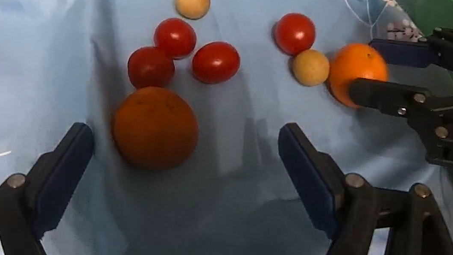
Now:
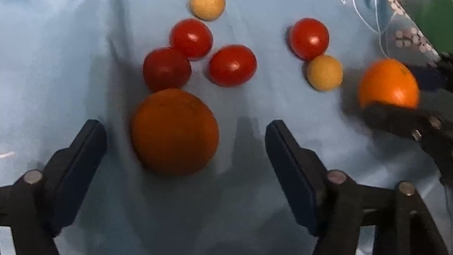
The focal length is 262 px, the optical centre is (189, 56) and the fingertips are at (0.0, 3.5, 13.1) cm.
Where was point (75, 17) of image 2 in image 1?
[65, 21]
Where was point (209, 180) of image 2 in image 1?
[191, 174]
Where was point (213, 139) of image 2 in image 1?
[192, 135]
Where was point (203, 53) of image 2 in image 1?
[187, 51]
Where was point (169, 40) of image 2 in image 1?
[153, 40]
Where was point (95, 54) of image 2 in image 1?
[82, 55]
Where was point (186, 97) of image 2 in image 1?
[165, 95]
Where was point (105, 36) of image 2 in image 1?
[90, 38]
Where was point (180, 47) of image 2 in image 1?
[163, 46]
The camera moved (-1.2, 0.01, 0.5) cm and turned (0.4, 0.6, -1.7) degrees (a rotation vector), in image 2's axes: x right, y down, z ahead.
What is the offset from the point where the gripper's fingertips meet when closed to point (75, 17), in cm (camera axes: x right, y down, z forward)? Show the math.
Match in image 1: (65, 21)
Lens distortion: too large to triangulate
Depth by eye: about 15.5 cm
Right of the camera: about -7.3 cm
Down from the camera: about -2.5 cm
From the fingertips = (right, down, depth) - fingertips = (-7.3, -2.5, 15.5) - (0.0, 3.5, 13.1) = (-7.3, -6.0, 2.4) cm
Between the fingers? no
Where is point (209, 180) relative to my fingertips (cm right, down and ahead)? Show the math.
Match in image 1: (191, 174)
Lens distortion: too large to triangulate
Depth by eye: about 12.4 cm
Right of the camera: about 1.0 cm
Down from the camera: about 6.4 cm
From the fingertips = (right, down, depth) - fingertips = (1.0, 6.4, 12.4) - (0.0, 3.5, 13.1) = (1.0, 2.9, -0.7) cm
Between the fingers? no
